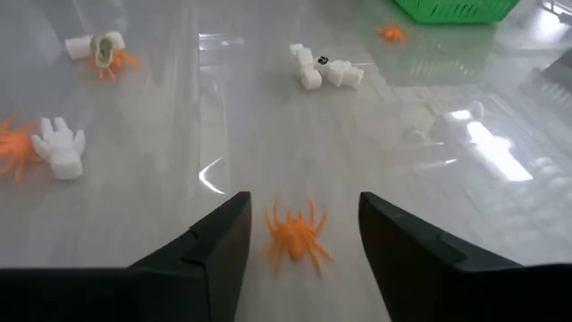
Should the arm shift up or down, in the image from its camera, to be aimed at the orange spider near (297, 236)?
down
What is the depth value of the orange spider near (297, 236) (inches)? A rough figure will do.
5
